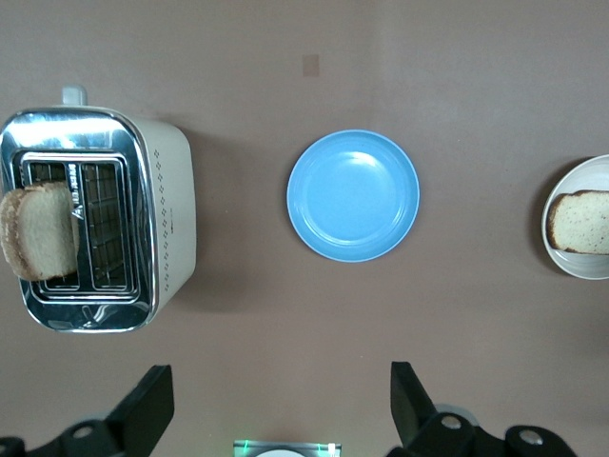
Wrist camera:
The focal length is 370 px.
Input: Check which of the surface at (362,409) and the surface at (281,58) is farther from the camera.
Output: The surface at (362,409).
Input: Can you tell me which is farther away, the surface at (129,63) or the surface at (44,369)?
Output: Probably the surface at (44,369).
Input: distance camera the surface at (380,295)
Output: Close to 61.0 cm.
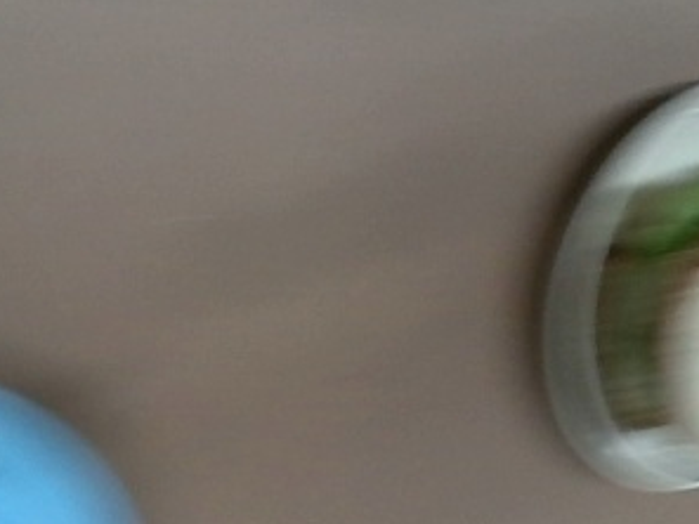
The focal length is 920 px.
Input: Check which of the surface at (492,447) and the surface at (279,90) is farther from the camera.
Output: The surface at (492,447).
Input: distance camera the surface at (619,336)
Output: Close to 41.5 cm.
